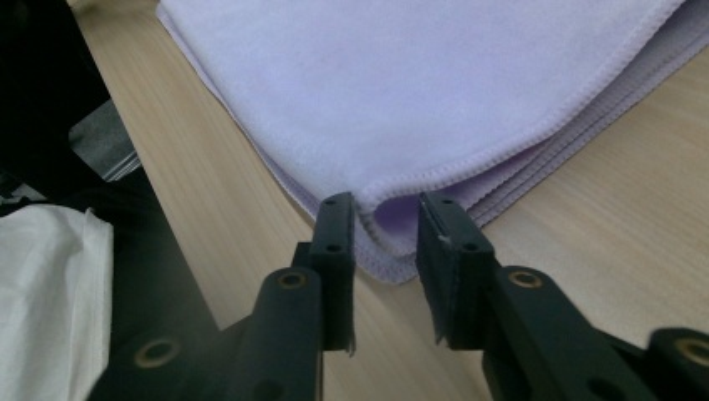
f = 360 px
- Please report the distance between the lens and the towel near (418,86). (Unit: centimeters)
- 18.3 centimeters.
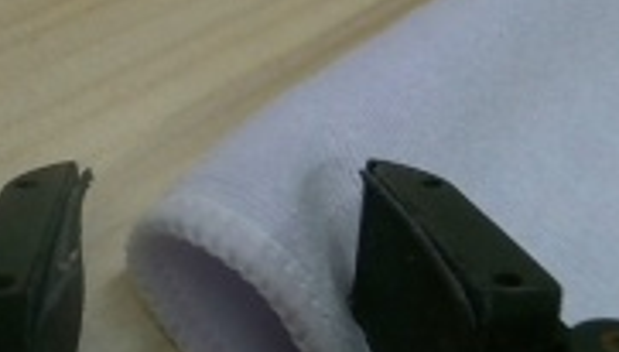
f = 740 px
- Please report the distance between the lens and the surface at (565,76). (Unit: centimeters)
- 17.1 centimeters.
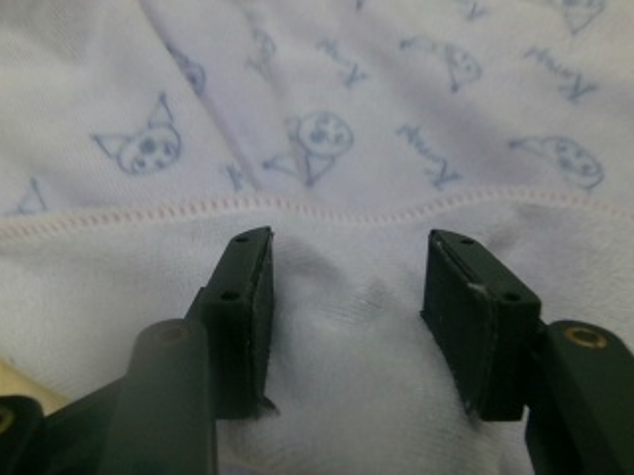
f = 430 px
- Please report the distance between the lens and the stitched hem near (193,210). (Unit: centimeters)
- 12.5 centimeters.
